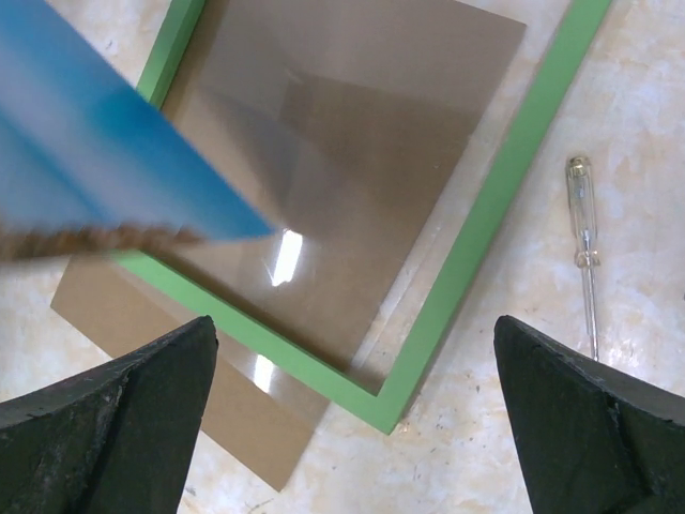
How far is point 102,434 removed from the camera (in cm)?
8.4

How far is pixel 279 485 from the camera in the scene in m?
0.382

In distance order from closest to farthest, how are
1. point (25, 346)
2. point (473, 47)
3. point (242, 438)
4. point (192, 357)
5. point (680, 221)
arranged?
point (192, 357), point (680, 221), point (473, 47), point (242, 438), point (25, 346)

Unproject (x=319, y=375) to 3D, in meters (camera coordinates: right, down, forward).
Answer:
(-0.017, 0.088, 0.346)

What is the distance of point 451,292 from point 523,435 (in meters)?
0.201

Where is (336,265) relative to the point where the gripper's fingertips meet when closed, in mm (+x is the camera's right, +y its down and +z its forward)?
(-8, -15, 222)

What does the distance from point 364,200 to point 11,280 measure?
1.333ft

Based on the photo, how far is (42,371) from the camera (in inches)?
19.23

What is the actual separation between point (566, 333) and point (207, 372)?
0.842 ft

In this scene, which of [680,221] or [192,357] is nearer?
[192,357]

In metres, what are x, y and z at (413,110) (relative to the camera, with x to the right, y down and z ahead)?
(0.055, -0.112, 0.352)

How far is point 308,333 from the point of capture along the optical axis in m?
0.378

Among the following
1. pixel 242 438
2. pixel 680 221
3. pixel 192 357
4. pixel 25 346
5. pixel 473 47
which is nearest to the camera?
pixel 192 357

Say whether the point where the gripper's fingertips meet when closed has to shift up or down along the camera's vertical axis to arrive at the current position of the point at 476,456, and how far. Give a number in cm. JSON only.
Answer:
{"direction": "down", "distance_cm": 12.2}

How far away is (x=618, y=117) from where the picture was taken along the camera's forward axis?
30.1 centimetres

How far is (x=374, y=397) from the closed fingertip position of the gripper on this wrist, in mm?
199

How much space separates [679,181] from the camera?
28.6cm

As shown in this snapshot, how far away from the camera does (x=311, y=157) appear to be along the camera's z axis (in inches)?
15.04

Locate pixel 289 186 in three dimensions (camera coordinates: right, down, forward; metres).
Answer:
(-0.043, -0.058, 0.389)

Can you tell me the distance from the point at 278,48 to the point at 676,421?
402 millimetres

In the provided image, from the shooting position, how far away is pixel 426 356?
0.320 m

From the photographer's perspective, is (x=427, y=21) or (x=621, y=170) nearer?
(x=621, y=170)

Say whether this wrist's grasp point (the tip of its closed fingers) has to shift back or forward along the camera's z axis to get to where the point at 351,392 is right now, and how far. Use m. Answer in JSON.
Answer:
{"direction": "forward", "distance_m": 0.187}

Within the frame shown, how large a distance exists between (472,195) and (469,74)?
0.090 meters

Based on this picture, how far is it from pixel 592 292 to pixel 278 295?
238 mm

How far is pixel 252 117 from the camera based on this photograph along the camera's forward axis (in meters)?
0.404

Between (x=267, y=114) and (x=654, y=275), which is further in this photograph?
(x=267, y=114)
